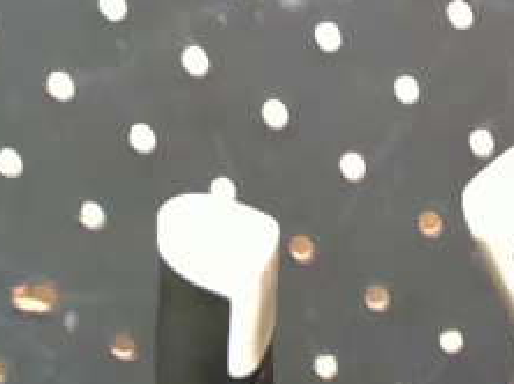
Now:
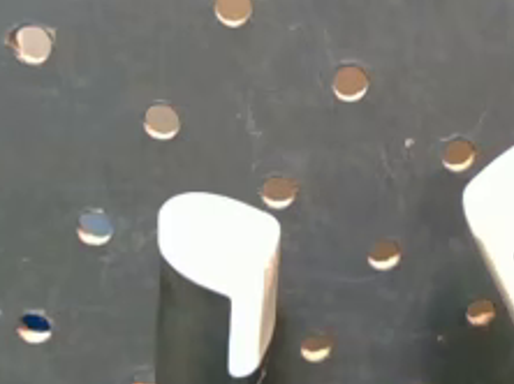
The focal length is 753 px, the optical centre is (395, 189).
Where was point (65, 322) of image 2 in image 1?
out of view
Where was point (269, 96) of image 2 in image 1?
out of view
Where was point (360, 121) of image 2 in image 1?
out of view
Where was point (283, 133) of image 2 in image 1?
out of view
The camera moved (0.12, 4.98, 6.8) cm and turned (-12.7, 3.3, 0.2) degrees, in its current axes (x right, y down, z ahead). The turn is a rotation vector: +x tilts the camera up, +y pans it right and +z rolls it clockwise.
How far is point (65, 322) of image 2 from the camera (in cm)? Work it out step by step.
Same point in image 1: out of view, so can't triangulate
Depth by eye ≈ 10.8 cm
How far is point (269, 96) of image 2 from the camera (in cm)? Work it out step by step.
Same point in image 1: out of view, so can't triangulate
Depth by eye ≈ 10.1 cm
